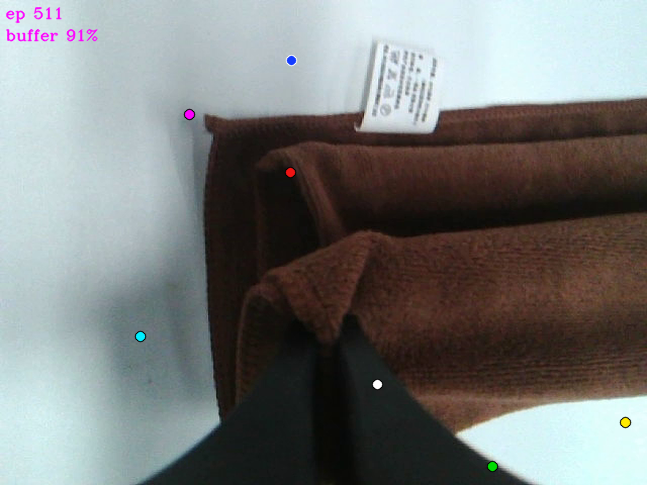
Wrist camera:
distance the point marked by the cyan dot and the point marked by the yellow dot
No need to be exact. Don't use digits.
twenty-one centimetres
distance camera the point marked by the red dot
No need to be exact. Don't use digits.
seventeen centimetres
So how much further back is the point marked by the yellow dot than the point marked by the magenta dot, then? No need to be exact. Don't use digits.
six centimetres
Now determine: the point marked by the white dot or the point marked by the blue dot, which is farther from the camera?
the point marked by the blue dot
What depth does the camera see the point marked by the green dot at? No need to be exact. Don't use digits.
six centimetres
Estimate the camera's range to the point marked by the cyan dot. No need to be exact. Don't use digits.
seventeen centimetres
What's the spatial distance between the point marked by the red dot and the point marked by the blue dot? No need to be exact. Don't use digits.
four centimetres
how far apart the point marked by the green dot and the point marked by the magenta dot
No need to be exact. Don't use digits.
fourteen centimetres
